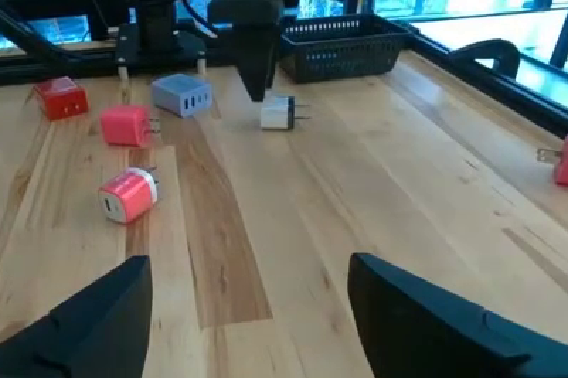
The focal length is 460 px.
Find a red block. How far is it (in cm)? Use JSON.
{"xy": [60, 94], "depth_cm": 51.2}
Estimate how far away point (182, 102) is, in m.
0.500
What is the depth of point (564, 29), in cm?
274.4
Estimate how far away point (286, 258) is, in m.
0.314
